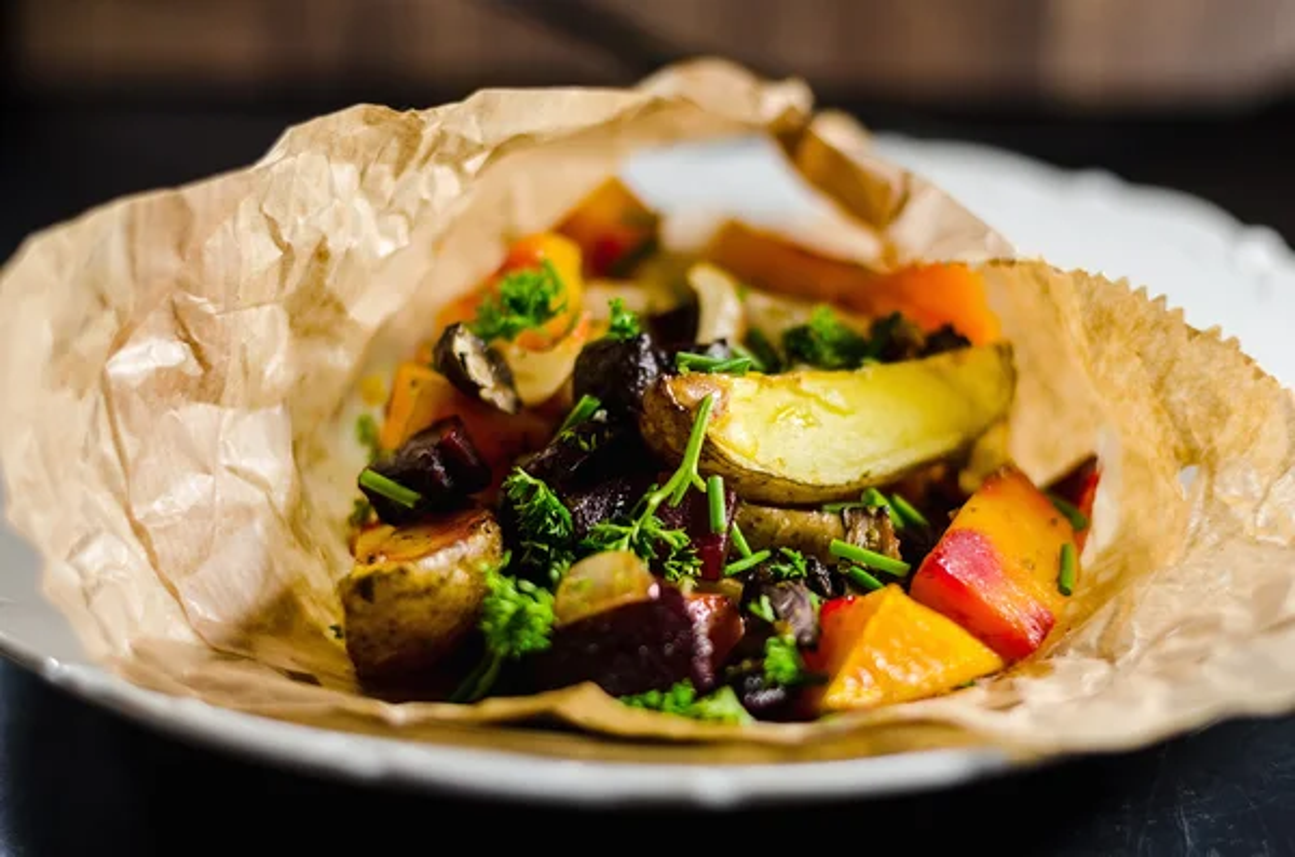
Measure the straight-line distance from the potato wedge at (832, 422) to the roasted beetroot at (639, 646). Report lengths in millimeters.
74
Report the depth value at the spot at (445, 611). Report lengths in millimeters.
401
How far is the spot at (398, 637) from the spot at (445, 611) (millimeters)?
10
Tell me the distance between the camera and the potato wedge at (832, 422). Report lengths in millimeters.
437
Please report the distance between the lens and the roasted beetroot at (639, 646). Report lengths in millimeters.
386
From the camera's point of view, is the spot at (249, 357) more than 200 mm away?
Yes
